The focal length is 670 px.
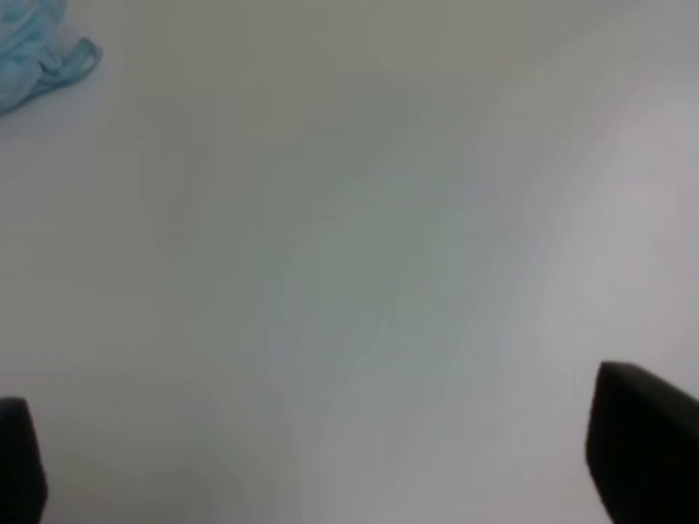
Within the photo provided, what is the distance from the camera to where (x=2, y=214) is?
1.448 feet

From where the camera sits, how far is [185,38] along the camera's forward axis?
53.6cm

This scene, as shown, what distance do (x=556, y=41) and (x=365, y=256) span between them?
25.3 centimetres

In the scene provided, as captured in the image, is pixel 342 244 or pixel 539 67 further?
pixel 539 67

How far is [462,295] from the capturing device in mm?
407

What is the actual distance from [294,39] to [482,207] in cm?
21.1

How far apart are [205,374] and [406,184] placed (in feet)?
0.602

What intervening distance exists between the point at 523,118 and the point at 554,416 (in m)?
0.225

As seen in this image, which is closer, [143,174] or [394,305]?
[394,305]

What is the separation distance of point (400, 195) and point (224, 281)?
13.0 cm

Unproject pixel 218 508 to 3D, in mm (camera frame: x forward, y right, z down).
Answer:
(338, -66, 124)

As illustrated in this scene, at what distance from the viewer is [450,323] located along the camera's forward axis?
0.396m

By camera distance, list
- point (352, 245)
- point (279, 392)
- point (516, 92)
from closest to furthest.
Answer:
point (279, 392) → point (352, 245) → point (516, 92)

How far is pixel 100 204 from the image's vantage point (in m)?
0.447

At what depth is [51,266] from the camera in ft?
1.378

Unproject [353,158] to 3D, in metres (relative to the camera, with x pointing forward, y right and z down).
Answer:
(0.468, 0.003, -0.072)

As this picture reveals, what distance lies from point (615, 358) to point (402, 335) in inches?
4.78

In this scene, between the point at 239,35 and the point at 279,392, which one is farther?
the point at 239,35

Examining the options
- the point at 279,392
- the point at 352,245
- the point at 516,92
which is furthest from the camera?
the point at 516,92

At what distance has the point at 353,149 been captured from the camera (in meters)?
0.473

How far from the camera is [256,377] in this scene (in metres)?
0.378

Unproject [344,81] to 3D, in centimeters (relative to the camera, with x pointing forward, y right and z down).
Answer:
(51.0, -0.4, -13.6)

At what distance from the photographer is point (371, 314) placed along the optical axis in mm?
400
